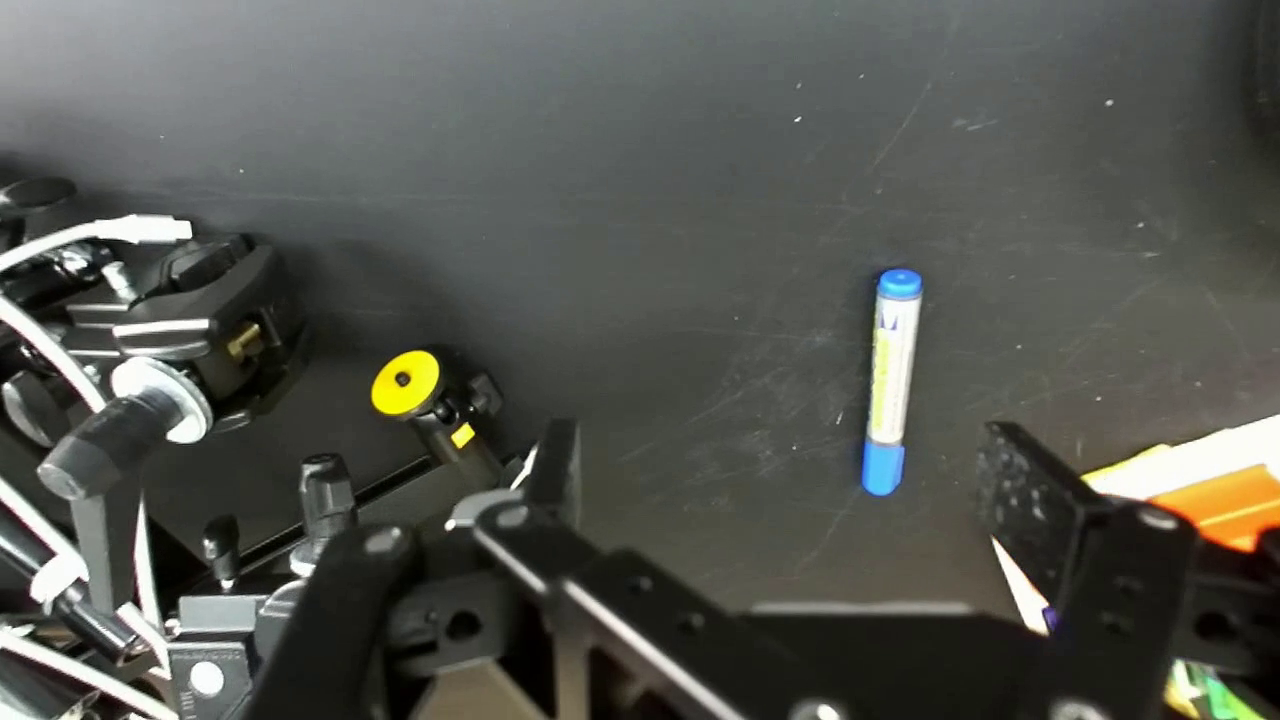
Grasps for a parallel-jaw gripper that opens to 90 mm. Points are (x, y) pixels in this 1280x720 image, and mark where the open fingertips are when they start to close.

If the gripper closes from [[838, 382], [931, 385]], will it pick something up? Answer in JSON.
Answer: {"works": true}

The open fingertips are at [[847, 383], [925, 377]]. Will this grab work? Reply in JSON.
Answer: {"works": true}

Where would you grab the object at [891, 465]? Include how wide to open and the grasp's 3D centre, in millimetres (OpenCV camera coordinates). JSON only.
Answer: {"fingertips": [[845, 392], [926, 384]], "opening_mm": 39, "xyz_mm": [120, 13, 365]}

